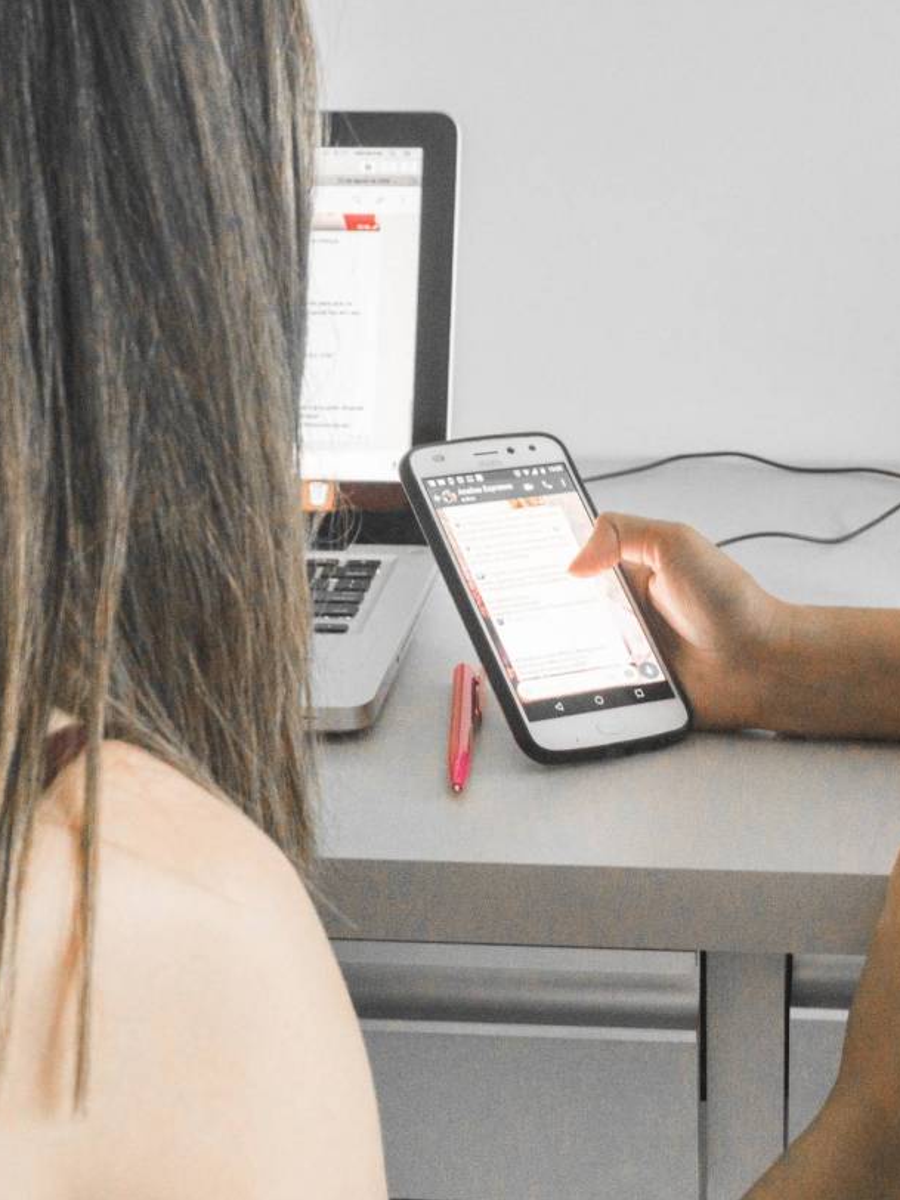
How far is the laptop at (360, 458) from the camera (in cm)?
108.3
